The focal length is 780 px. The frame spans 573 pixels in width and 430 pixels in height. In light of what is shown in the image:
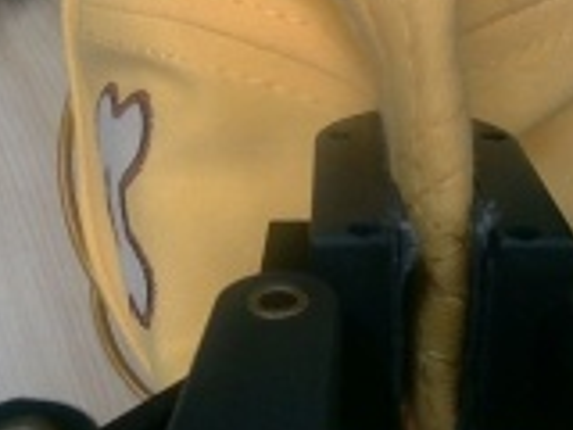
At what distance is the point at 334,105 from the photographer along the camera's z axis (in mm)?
126

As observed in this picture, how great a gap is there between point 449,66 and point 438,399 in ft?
0.12

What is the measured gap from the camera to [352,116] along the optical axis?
11.8 cm

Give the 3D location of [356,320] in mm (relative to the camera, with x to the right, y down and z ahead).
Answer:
(7, 11, 81)

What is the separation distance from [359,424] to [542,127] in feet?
0.25

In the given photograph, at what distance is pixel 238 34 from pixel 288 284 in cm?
6.3

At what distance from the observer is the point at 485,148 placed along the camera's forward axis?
0.10 meters

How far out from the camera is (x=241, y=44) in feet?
0.42

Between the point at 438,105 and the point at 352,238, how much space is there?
1.9cm

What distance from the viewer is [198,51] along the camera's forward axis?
131mm

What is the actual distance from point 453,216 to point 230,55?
5.7cm

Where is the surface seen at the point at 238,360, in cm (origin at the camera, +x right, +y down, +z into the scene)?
(-0.4, 1.2, 6.6)

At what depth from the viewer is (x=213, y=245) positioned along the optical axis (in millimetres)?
140

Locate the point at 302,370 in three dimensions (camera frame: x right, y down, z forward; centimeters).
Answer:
(0.1, 1.3, 6.5)

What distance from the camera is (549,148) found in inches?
5.45

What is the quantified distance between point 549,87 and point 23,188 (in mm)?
336

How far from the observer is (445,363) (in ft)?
0.29

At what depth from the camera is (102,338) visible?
0.39 metres
